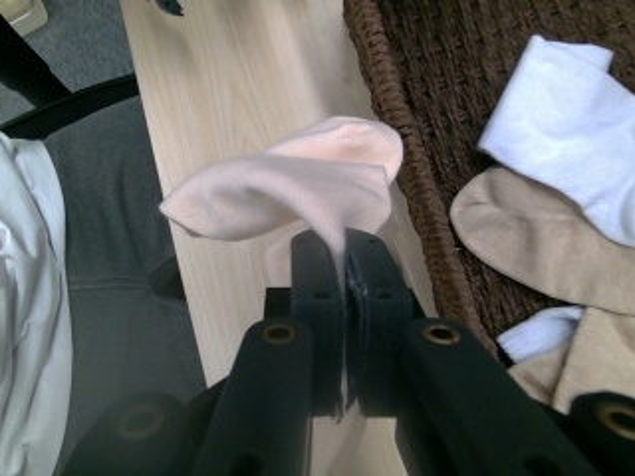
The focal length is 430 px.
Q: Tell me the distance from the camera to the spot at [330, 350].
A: 8.1 centimetres
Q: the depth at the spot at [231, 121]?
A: 30.7 centimetres
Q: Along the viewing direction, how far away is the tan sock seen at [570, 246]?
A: 24.8 centimetres
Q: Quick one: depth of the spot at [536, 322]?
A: 24.5 centimetres
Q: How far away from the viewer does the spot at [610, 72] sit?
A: 26.7 centimetres
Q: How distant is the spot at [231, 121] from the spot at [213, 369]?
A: 17.3 centimetres
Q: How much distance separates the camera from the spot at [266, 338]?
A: 7.0 centimetres
